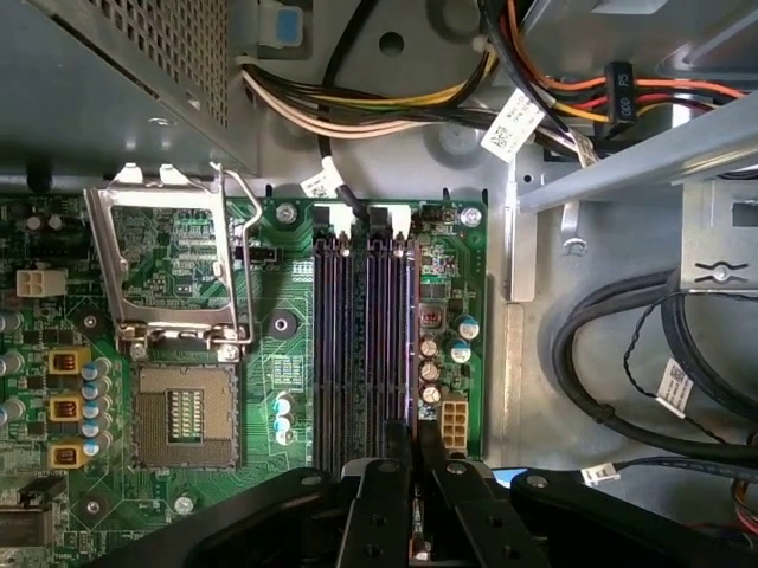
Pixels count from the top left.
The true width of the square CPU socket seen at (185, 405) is 4.0 cm.
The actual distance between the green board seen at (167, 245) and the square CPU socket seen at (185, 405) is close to 6.3 cm.
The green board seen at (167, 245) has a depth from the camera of 18.0 cm.
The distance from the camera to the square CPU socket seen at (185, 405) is 18.3 cm.
